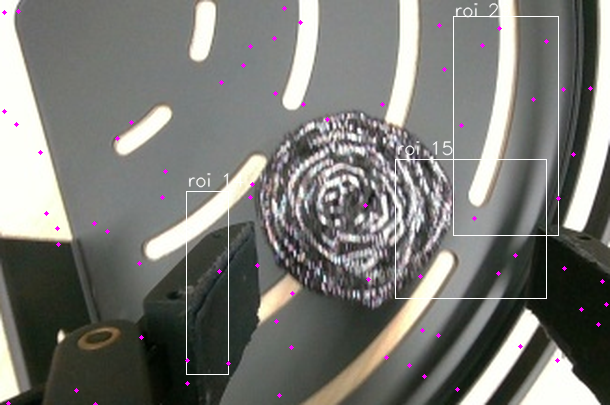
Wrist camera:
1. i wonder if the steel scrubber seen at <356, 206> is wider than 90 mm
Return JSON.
{"answer": false}
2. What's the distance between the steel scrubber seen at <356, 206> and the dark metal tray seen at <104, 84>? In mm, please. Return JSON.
{"answer_mm": 116}
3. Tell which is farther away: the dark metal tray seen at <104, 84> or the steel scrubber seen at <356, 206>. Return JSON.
{"answer": "dark metal tray"}
